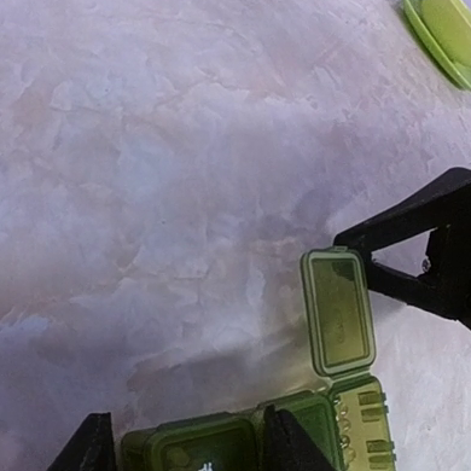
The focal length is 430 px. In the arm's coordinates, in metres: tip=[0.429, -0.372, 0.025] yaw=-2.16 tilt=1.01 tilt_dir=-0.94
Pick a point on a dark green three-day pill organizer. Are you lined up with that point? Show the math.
Dark green three-day pill organizer: at (198, 463)
Going straight down, the gripper lands at: (187, 430)
Error right in the image ≈ -0.001 m
Error up in the image ≈ -0.007 m
Image right, in the arm's axes = (cos(yaw), sin(yaw)) = (cos(-2.16), sin(-2.16)) = (-0.556, -0.831)
Image up, in the arm's axes = (-sin(yaw), cos(yaw)) = (0.831, -0.556)
Move = error right · image right + error up · image up = -0.001 · (-0.556, -0.831) + (-0.007) · (0.831, -0.556) = (-0.005, 0.005) m
Goal = tip + move = (0.429, -0.372) + (-0.005, 0.005) = (0.424, -0.367) m
Length of the move = √((-0.005)² + 0.005²) = 0.007 m
Lined up (within 0.02 m)? 0.007 < 0.02, so yes
